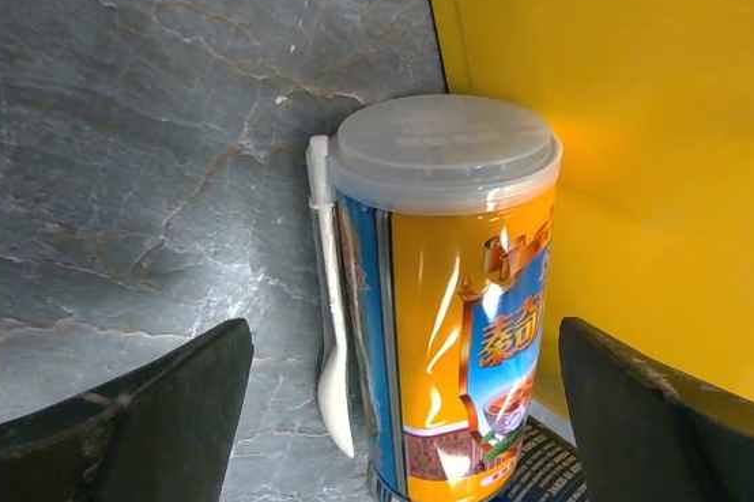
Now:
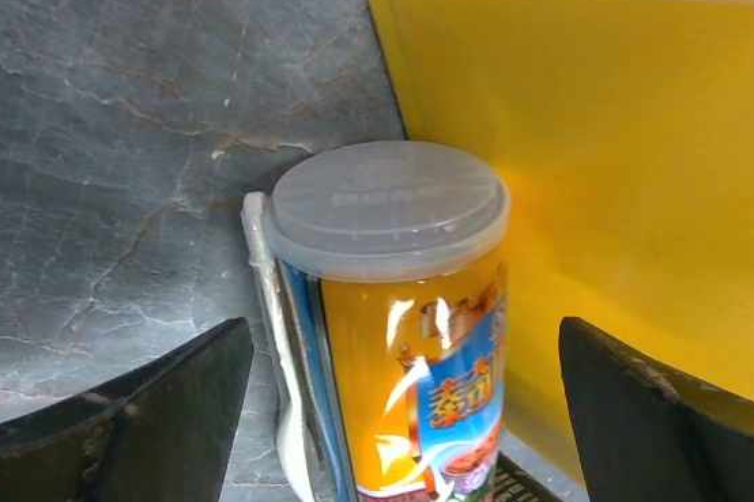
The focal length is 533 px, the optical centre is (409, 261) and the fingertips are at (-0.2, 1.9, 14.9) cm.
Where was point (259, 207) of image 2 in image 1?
[325, 149]
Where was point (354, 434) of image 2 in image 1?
[407, 371]
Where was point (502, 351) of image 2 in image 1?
[546, 294]
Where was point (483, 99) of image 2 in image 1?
[535, 52]
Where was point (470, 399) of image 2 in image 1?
[517, 337]
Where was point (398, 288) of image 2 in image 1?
[466, 222]
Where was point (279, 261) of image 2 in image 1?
[342, 203]
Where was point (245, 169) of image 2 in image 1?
[304, 116]
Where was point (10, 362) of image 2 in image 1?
[87, 295]
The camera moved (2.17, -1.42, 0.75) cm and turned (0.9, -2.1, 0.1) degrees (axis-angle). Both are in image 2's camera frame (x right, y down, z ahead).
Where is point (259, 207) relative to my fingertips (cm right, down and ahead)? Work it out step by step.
In image 1: (325, 149)
Lens distortion: small
Corrected for the turn = (325, 149) rotated by (-0.9, 2.1, -0.1) degrees = (345, 158)
Parallax in x = 345 − 259 = 86 px
Pixels from centre = 345 − 409 = -64 px
Depth = (focal length × move right − pixels from centre × move ahead) / parallax = (533 × 2.17 − (-64) × 0.75) / 86 = (1156.61 − (-48)) / 86 = 1204.61 / 86 = 14.0 cm
Right of the camera = (x − centre x) × depth / focal length = (259 − 409) × 14.0 / 533 = -3.9 cm
Down from the camera = (y − centre y) × depth / focal length = (207 − 261) × 14.0 / 533 = -1.4 cm
Offset = (right, down, depth) − fingertips = (-3.9, -1.4, 14.0) − (-0.2, 1.9, 14.9) = (-3.7, -3.3, -0.9) cm
Would the fingertips close on that exact spot? no
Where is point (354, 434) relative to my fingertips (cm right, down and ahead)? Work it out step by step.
In image 1: (407, 371)
Lens distortion: small
Corrected for the turn = (407, 371) rotated by (-0.9, 2.1, -0.1) degrees = (427, 380)
Parallax in x = 427 − 354 = 73 px
Pixels from centre = 427 − 409 = 18 px
Depth = (focal length × move right − pixels from centre × move ahead) / parallax = (533 × 2.17 − 18 × 0.75) / 73 = (1156.61 − 13.5) / 73 = 1143.11 / 73 = 15.7 cm
Right of the camera = (x − centre x) × depth / focal length = (354 − 409) × 15.7 / 533 = -1.6 cm
Down from the camera = (y − centre y) × depth / focal length = (434 − 261) × 15.7 / 533 = 5.1 cm
Offset = (right, down, depth) − fingertips = (-1.6, 5.1, 15.7) − (-0.2, 1.9, 14.9) = (-1.4, 3.2, 0.8) cm
Would the fingertips close on that exact spot? no
